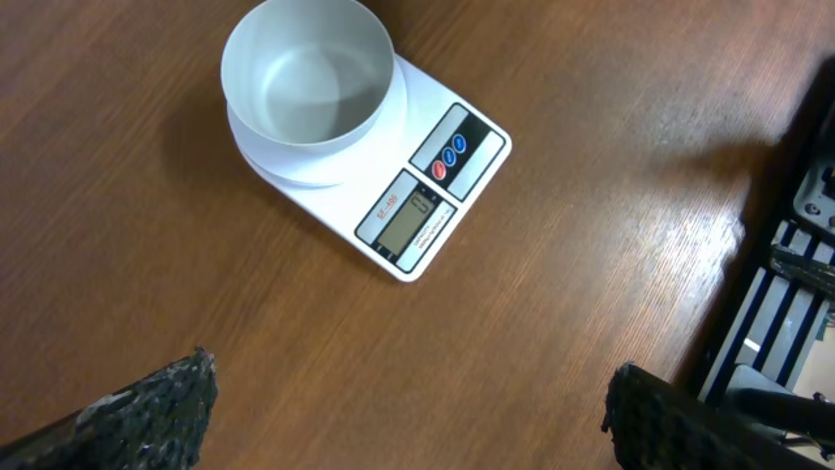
Query: How far in front of the end effector tip, along its axis, is the red button?
Result: 0.265 meters
Query: How far should I advance the hand so its fingertips are level with the white scale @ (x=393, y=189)?
Result: 0.251 meters
Query: How big is the sideways gap from the hand to the white scale, and which way?
Result: left 0.020 meters
Query: Should you shift left or right to be lined up with the red button?
Result: right
